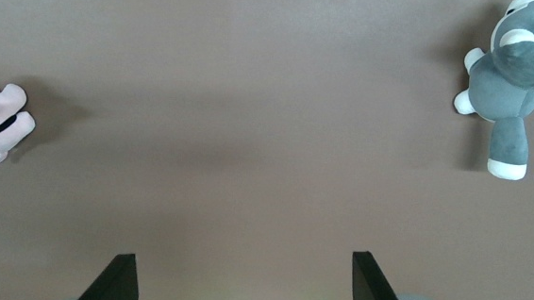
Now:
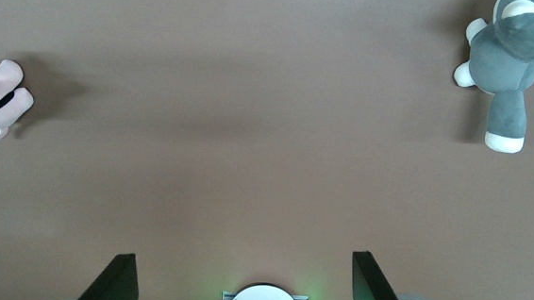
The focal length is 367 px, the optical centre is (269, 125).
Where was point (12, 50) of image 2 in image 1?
[17, 74]
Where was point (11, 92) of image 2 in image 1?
[14, 116]
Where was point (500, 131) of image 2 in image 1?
[502, 158]
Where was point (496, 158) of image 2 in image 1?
[500, 185]
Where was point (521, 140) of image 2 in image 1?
[523, 166]
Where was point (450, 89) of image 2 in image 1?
[451, 116]
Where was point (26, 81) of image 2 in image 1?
[29, 105]
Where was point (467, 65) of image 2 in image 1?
[467, 93]
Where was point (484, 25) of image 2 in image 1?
[482, 54]
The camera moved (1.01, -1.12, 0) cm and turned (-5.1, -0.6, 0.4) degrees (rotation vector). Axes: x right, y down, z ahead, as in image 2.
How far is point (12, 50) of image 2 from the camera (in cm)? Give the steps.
In image 1: (17, 74)
Lens distortion: small
With the camera's turn undone = (17, 74) rotated by (5.1, 0.6, -0.4) degrees = (18, 42)
Shift in y = 42 - 50 = -8 px, too small to triangulate
Estimated depth ≈ 62.9 cm
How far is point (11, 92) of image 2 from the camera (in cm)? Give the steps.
In image 1: (14, 116)
Lens distortion: small
With the camera's turn undone = (14, 116) rotated by (5.1, 0.6, -0.4) degrees = (18, 85)
Shift in x = 18 - 11 = 7 px, too small to triangulate
Estimated depth ≈ 61.5 cm
